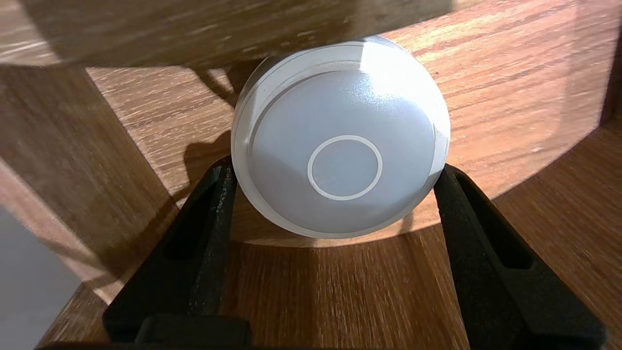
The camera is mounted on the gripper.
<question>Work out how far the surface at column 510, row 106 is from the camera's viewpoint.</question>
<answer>16.7 cm</answer>
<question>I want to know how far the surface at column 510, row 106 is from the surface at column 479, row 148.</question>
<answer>2.7 cm</answer>
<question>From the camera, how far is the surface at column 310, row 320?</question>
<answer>17.0 cm</answer>
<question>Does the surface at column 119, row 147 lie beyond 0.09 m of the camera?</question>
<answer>Yes</answer>
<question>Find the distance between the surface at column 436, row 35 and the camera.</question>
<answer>14.7 cm</answer>
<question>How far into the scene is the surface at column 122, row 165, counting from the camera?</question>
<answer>15.6 cm</answer>
